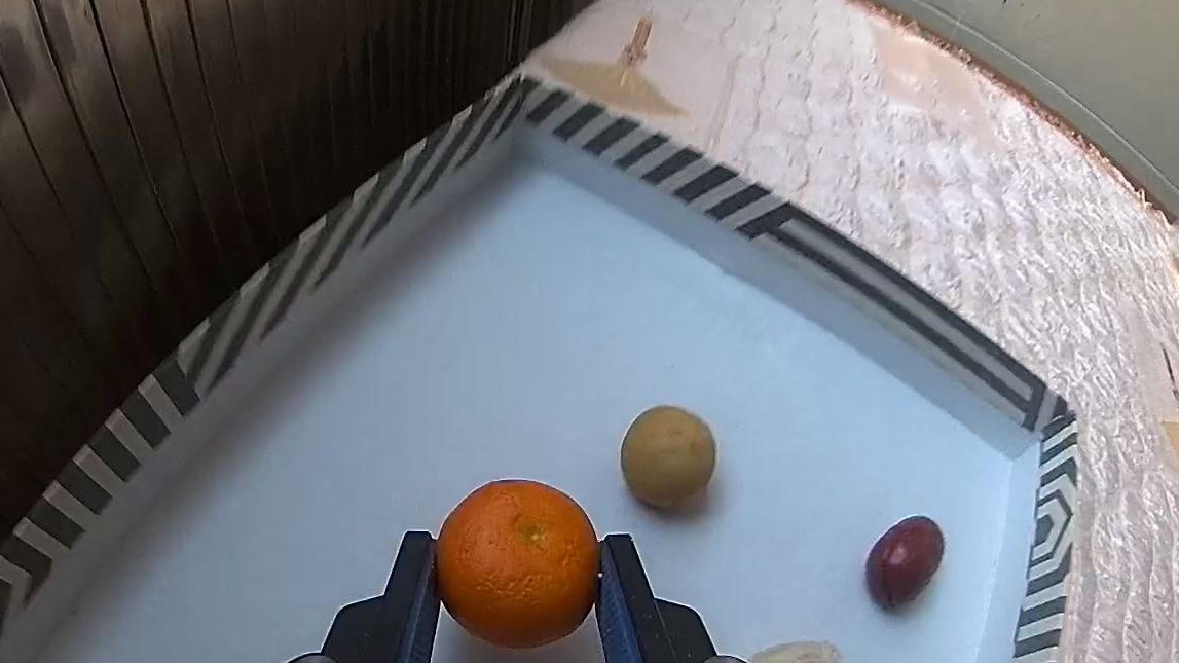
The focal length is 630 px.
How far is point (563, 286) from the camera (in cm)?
19.5
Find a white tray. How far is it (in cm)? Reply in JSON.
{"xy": [559, 272], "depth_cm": 19.8}
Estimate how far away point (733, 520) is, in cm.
16.1
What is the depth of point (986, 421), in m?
0.18
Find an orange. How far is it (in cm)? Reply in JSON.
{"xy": [519, 551], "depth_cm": 10.9}
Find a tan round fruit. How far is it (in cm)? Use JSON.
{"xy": [667, 453], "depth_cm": 14.7}
